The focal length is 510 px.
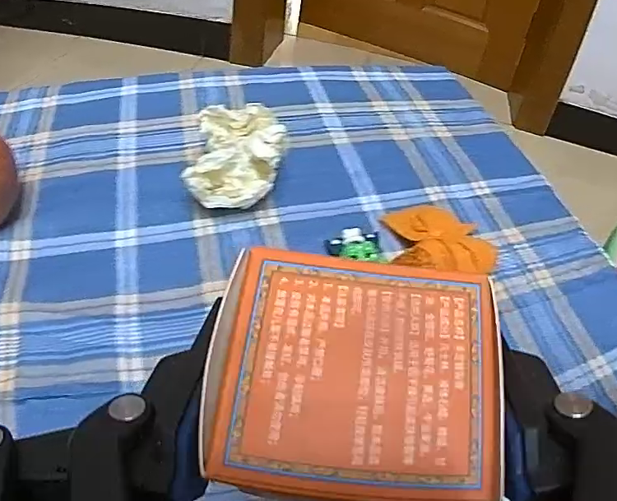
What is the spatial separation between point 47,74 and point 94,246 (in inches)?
55.38

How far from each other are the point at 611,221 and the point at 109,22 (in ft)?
5.397

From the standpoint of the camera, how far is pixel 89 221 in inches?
11.12

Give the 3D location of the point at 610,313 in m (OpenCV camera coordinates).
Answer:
(0.184, 0.044, 0.272)

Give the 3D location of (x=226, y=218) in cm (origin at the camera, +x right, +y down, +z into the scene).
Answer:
(-4.8, -1.8, 29.7)

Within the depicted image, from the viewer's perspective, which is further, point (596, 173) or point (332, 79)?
point (596, 173)

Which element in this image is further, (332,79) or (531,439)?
(332,79)

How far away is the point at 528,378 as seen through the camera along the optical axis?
0.086 metres

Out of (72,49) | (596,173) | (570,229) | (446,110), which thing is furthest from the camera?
(72,49)

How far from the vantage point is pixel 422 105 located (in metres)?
0.405

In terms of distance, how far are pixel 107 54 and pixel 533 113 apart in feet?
4.430

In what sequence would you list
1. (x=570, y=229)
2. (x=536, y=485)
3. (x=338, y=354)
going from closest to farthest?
(x=536, y=485), (x=338, y=354), (x=570, y=229)

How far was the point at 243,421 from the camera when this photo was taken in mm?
78

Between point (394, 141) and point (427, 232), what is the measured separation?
0.345 feet

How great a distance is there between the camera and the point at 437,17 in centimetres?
145.3

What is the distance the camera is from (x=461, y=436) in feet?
0.249

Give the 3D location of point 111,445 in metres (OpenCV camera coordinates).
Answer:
(-0.031, 0.031, 0.072)

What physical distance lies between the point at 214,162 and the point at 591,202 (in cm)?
123.9

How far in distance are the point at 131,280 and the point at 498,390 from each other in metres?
0.219

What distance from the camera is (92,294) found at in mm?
250

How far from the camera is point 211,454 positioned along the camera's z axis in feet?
0.245

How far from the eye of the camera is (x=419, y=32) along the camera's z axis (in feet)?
4.979

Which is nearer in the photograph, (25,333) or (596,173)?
(25,333)
